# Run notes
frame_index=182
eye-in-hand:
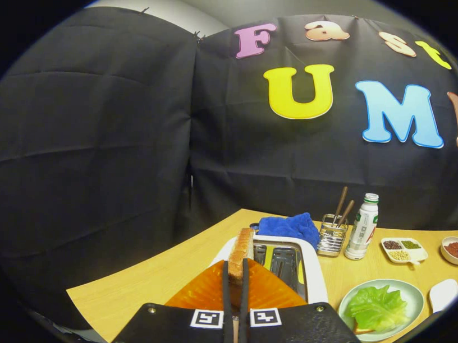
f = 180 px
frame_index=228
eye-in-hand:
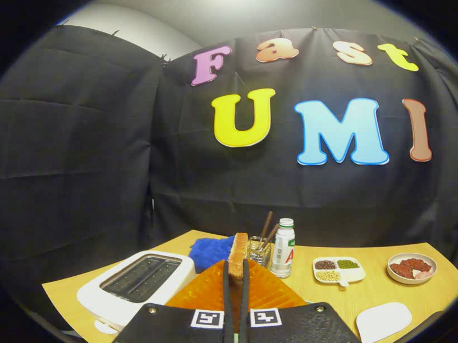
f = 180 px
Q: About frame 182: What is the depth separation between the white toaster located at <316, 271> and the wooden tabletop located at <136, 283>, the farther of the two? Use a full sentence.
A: Relative to the white toaster located at <316, 271>, the wooden tabletop located at <136, 283> is further back by 14.9 centimeters.
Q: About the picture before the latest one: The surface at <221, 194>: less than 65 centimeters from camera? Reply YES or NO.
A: NO
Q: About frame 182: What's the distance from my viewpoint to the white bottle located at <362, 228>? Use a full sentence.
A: Seen from the camera, the white bottle located at <362, 228> lies at a depth of 35.1 centimeters.
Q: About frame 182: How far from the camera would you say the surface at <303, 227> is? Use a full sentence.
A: Seen from the camera, the surface at <303, 227> lies at a depth of 47.6 centimeters.
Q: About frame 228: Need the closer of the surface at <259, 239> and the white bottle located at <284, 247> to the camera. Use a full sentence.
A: Between the surface at <259, 239> and the white bottle located at <284, 247>, the lens is nearest to the white bottle located at <284, 247>.
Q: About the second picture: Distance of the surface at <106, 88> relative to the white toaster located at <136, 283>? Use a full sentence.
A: Taking depth into account, the white toaster located at <136, 283> and the surface at <106, 88> are 110.8 centimeters apart.
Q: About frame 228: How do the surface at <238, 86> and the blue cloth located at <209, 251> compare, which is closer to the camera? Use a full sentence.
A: The nearer to the camera, of the surface at <238, 86> and the blue cloth located at <209, 251>, is the blue cloth located at <209, 251>.
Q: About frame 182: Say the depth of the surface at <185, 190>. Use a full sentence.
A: The distance from the camera to the surface at <185, 190> is 109.3 centimeters.
